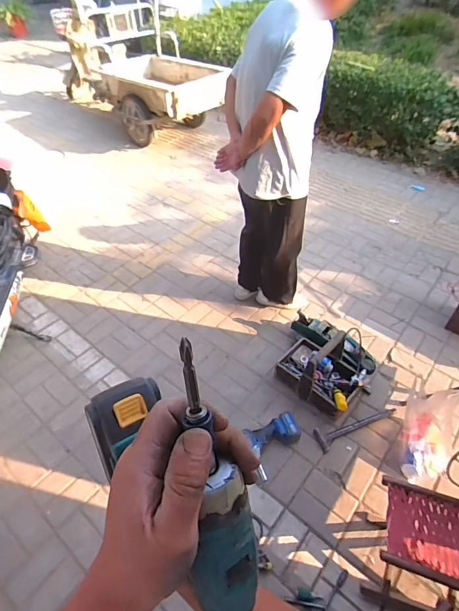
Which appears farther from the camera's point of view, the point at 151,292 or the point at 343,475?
the point at 151,292

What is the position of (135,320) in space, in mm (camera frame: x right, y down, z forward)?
(-496, 78, 1967)

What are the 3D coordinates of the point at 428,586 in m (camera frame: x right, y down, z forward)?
(0.612, 0.862, 1.143)

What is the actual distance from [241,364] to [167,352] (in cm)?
35.7

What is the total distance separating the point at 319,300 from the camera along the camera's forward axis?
200.9 cm

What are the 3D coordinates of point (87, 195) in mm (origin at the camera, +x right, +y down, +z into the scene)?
(-1019, -787, 2673)

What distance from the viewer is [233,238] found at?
232.9 centimetres

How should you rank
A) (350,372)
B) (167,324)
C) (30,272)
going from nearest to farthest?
(350,372) → (167,324) → (30,272)

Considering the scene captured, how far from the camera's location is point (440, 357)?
171.6cm

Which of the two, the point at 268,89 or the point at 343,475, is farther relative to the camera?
the point at 343,475

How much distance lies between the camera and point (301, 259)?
2.190 meters

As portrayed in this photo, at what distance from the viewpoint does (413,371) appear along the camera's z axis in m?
1.696

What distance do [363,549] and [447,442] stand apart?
484mm

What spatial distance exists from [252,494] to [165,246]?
5.050 ft

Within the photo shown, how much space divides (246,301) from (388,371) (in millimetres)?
810

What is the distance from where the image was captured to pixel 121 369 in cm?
174.2

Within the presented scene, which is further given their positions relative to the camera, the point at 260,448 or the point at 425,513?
the point at 260,448

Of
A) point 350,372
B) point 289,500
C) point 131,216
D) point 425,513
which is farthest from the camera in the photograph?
point 131,216

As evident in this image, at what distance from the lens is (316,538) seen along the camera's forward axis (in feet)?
4.223

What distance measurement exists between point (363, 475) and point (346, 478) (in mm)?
63

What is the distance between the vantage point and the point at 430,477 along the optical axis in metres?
1.375

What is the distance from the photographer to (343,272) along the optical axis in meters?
2.123

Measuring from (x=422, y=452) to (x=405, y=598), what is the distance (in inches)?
18.27
